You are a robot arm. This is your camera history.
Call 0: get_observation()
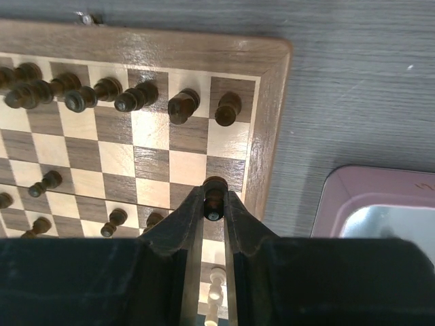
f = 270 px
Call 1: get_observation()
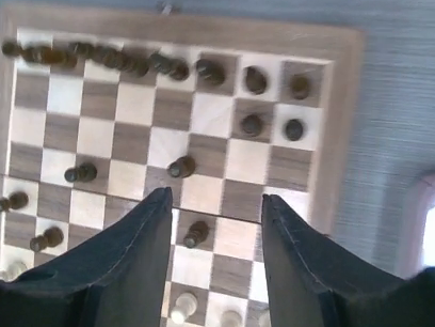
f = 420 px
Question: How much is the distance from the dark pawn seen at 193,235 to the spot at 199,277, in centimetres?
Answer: 4.1

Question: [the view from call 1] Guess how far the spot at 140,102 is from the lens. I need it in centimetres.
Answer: 31.7

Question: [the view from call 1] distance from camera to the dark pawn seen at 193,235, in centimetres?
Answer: 29.8

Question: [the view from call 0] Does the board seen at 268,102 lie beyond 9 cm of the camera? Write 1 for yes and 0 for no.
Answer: 1

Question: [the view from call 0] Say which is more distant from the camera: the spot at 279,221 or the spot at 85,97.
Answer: spot at 279,221

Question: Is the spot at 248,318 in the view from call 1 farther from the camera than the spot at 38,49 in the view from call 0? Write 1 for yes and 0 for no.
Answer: 1

